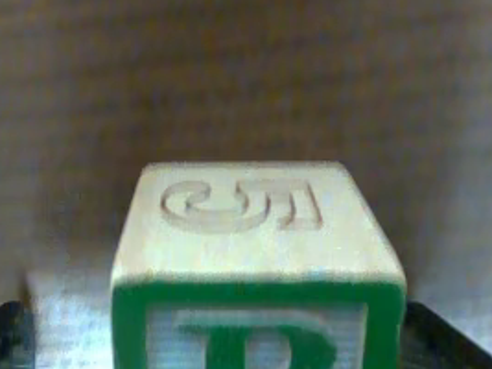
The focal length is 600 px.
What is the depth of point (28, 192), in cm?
8.9
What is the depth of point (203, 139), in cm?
8.7
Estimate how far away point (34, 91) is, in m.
0.084
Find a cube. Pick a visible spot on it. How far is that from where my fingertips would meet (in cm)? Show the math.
Where the fingertips would meet: at (199, 338), depth ~ 9.5 cm
Cube: at (260, 279), depth ~ 6.0 cm
Ahead = object depth - fingertip depth = 6.0 - 9.5 = -3.5 cm
Right of the fingertips ~ 0.6 cm
Down from the fingertips ~ -1.8 cm
Total distance = sqrt(ahead**2 + right**2 + down**2) = sqrt((-3.5)**2 + 0.6**2 + (-1.8)**2) = 4.0 cm
